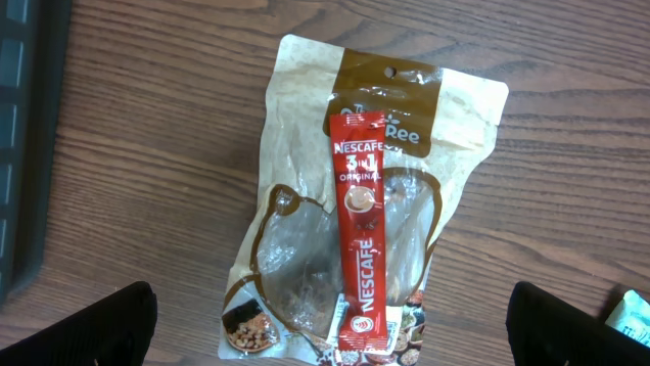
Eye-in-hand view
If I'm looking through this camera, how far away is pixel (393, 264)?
22.0 cm
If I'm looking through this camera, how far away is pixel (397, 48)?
22.4 cm
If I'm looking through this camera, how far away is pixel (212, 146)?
24.1 cm
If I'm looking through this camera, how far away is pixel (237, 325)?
22.8 cm
